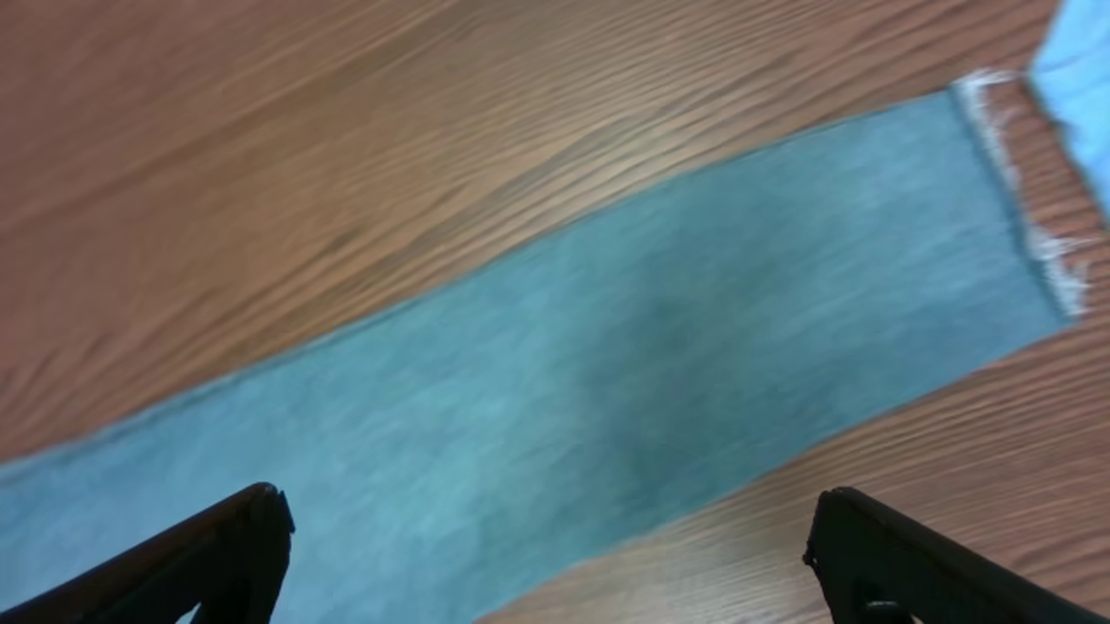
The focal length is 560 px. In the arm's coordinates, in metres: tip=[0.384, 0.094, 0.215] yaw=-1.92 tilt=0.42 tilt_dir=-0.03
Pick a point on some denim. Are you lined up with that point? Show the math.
Denim: pixel (514, 422)
Where the gripper would land: (606, 359)
Offset right in the image: about -0.053 m
Offset up in the image: about -0.038 m
Image right, in the arm's axes = (cos(yaw), sin(yaw)) = (cos(-1.92), sin(-1.92)) = (-0.342, -0.940)
Image up, in the arm's axes = (-sin(yaw), cos(yaw)) = (0.940, -0.342)
Move = offset right * image right + offset up * image up = -0.053 * (-0.342, -0.940) + (-0.038) * (0.940, -0.342) = (-0.018, 0.063) m
Goal = tip + move = (0.384, 0.094) + (-0.018, 0.063) = (0.366, 0.157) m
Distance to move = sqrt((-0.018)^2 + 0.063^2) = 0.066 m
Lined up (within 0.02 m)? 0.066 >= 0.02, so no
